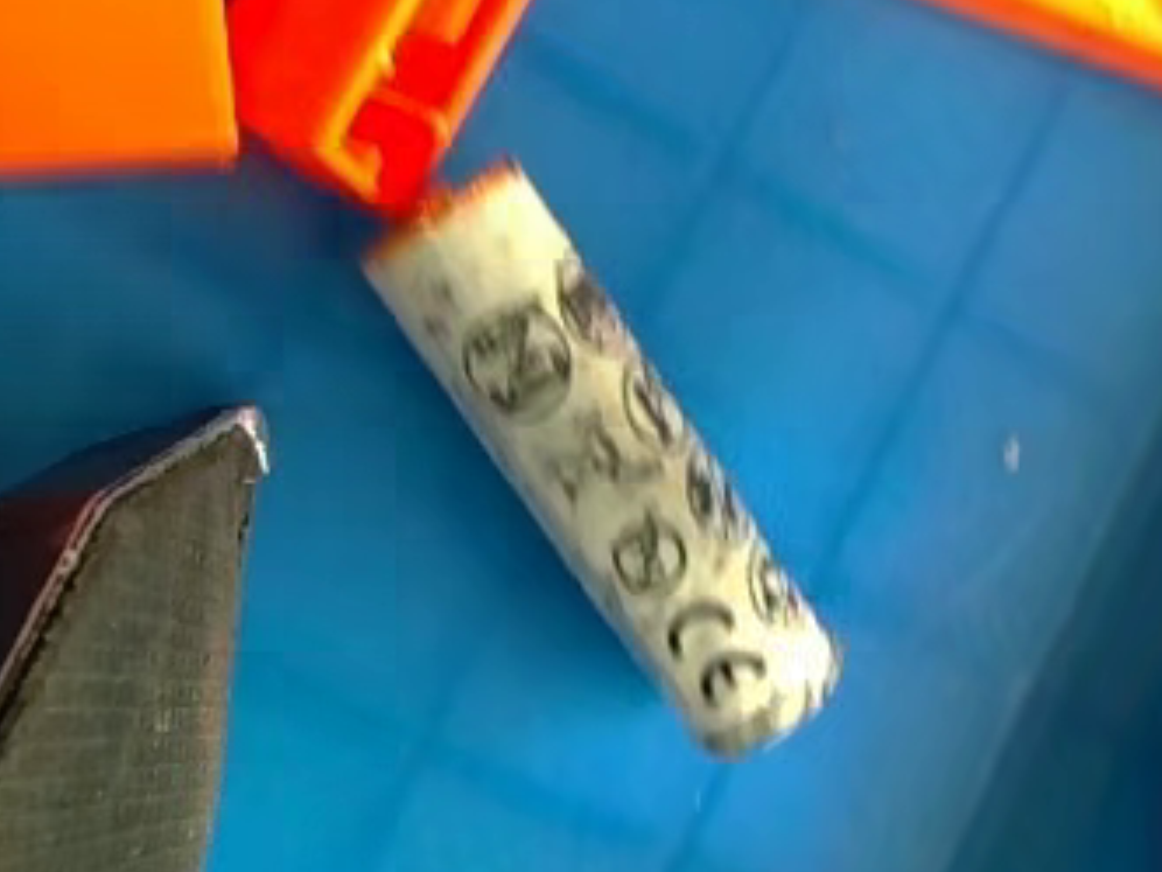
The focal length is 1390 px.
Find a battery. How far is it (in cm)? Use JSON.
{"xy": [484, 281], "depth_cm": 9.1}
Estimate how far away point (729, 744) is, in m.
0.100
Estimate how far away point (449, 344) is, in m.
0.093
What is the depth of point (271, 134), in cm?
8.7
